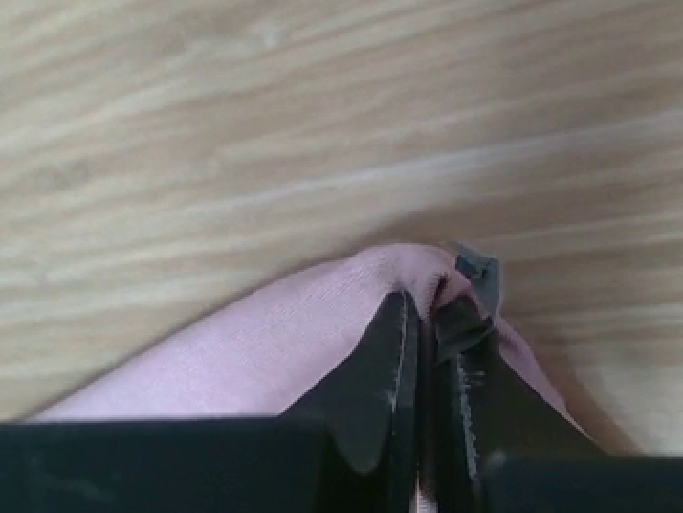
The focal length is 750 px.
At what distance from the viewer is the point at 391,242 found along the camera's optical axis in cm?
15.3

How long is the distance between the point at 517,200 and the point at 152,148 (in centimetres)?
8.5

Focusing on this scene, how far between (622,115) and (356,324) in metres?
0.07

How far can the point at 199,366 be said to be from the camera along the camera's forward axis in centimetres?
19.2

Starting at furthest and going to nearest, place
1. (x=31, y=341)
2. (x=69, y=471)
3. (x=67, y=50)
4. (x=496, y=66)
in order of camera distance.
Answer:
(x=31, y=341) → (x=67, y=50) → (x=496, y=66) → (x=69, y=471)

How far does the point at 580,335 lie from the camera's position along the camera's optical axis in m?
0.14

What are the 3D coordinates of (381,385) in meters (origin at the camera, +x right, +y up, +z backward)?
(0.005, -0.017, -0.099)

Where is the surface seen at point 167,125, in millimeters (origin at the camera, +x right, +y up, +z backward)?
(-38, 29, -170)

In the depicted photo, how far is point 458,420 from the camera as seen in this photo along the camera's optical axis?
8.8cm

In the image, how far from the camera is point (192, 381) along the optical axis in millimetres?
196

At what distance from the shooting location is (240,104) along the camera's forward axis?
0.518 ft

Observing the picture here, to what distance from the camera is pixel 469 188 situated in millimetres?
140

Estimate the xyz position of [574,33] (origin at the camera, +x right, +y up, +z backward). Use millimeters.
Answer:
(39, 37, -119)

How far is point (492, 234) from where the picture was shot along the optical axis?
0.463 ft

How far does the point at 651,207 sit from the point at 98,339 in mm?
149

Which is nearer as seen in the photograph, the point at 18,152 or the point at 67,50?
the point at 67,50

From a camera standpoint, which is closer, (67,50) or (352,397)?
(352,397)

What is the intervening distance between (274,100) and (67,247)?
0.08 meters

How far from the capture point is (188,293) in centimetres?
18.7

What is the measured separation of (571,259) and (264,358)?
0.08 metres

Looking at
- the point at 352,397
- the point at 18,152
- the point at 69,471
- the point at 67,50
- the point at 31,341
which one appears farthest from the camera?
the point at 31,341

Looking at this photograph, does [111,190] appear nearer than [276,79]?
No

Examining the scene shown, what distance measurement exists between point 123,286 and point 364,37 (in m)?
0.10
